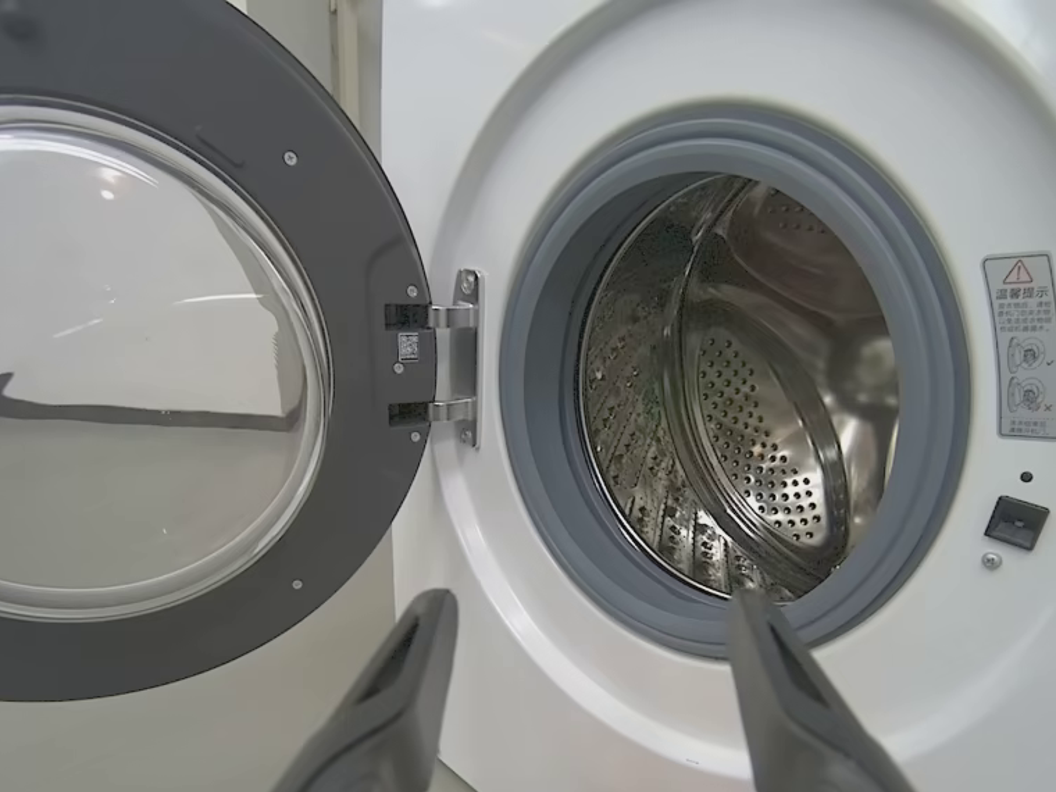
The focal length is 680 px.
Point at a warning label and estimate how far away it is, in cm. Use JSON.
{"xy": [1017, 275], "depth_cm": 29.5}
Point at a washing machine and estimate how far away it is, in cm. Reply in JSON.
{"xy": [942, 227], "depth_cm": 31.0}
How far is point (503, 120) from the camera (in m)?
0.458
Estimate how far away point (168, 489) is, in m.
0.446
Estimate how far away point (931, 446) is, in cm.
33.7
